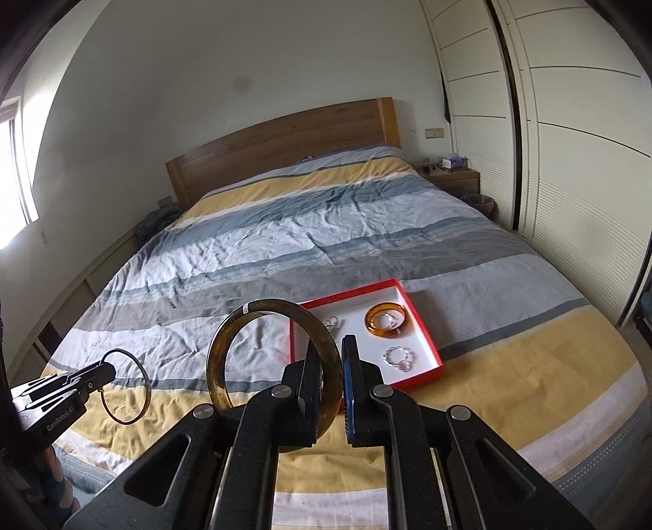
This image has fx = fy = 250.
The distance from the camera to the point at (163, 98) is 1.33 metres.
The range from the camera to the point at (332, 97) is 1.50 metres.
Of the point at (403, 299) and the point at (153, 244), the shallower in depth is the point at (403, 299).
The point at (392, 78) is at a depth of 1.41 metres.
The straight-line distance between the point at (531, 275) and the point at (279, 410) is 0.57 metres.
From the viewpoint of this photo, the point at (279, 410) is 0.07 metres away.
